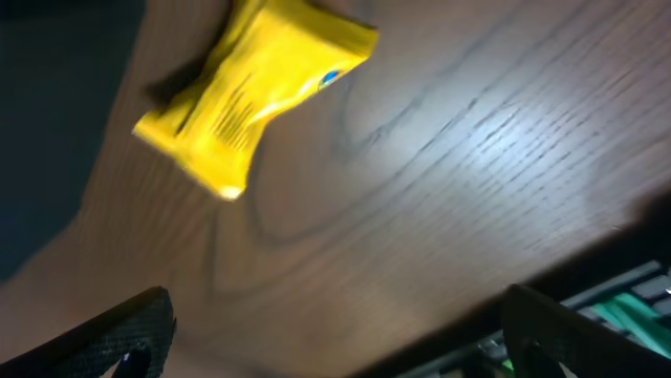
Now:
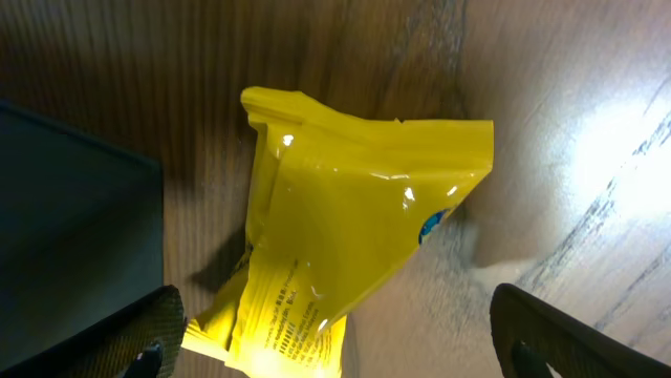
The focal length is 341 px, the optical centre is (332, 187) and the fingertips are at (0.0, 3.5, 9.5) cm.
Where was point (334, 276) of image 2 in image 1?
[271, 87]
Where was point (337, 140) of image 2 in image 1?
[293, 8]
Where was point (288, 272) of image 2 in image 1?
[242, 80]
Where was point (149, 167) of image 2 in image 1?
out of view
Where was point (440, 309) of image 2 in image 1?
[322, 147]
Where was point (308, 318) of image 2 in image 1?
[246, 112]
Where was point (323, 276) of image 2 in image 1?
[264, 86]
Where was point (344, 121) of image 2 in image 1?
[297, 2]
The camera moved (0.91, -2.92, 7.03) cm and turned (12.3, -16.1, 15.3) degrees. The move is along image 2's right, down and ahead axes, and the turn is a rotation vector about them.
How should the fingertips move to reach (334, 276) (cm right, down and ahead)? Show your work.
Match in image 1: (271, 87)
Lens distortion: small
Without the rotation = (271, 87) rotated by (-12.3, 16.1, -15.3) degrees = (354, 170)
Disparity in y = 170 - 276 = -106 px
Pixels from centre = 170 - 187 = -17 px
Depth = (focal length × move down - pixels from centre × move ahead) / disparity = (341 × (-2.92) - (-17) × 7.03) / (-106) = (-995.72 - (-119.51)) / (-106) = -876.21 / (-106) = 8.3 cm
Right of the camera = (x - centre x) × depth / focal length = (334 - 332) × 8.3 / 341 = 0.0 cm
Down from the camera = (y - centre y) × depth / focal length = (276 - 187) × 8.3 / 341 = 2.2 cm
Offset = (right, down, depth) - fingertips = (0.0, 2.2, 8.3) - (0.0, 3.5, 9.5) = (0.0, -1.3, -1.2) cm
Is that point where the fingertips would close? maybe
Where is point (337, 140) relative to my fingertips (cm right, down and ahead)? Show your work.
Match in image 1: (293, 8)
Lens distortion: small
Without the rotation = (293, 8) rotated by (-12.3, 16.1, -15.3) degrees = (355, 96)
Disparity in y = 96 - 140 = -44 px
Pixels from centre = 96 - 187 = -91 px
Depth = (focal length × move down - pixels from centre × move ahead) / disparity = (341 × (-2.92) - (-91) × 7.03) / (-44) = (-995.72 - (-639.73)) / (-44) = -355.99 / (-44) = 8.1 cm
Right of the camera = (x - centre x) × depth / focal length = (337 - 332) × 8.1 / 341 = 0.1 cm
Down from the camera = (y - centre y) × depth / focal length = (140 - 187) × 8.1 / 341 = -1.1 cm
Offset = (right, down, depth) - fingertips = (0.1, -1.1, 8.1) - (0.0, 3.5, 9.5) = (0.1, -4.6, -1.4) cm
Is that point where the fingertips would close? no
